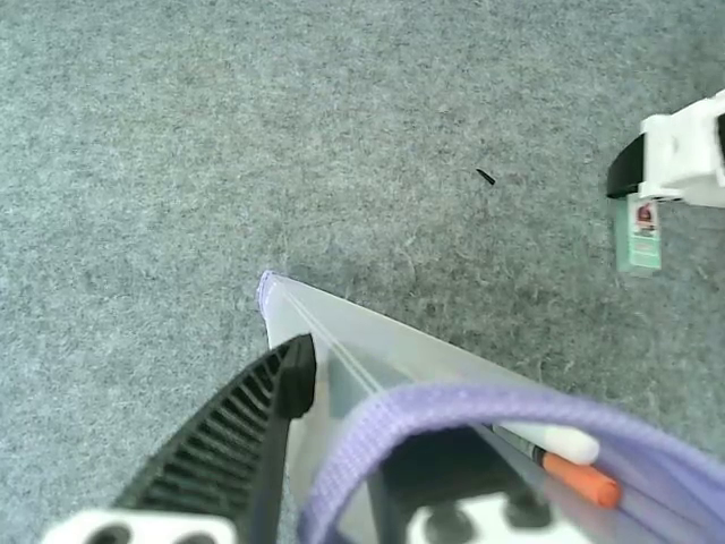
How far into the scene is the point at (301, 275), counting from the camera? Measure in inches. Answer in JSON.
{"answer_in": 10.6}
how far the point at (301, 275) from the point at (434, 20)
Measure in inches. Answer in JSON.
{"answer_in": 6.1}
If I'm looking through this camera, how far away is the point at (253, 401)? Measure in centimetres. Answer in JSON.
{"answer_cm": 10.7}
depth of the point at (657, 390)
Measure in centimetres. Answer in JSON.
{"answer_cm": 28.5}
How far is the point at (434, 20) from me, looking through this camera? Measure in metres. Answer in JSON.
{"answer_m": 0.278}
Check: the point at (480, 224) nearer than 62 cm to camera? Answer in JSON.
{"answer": true}
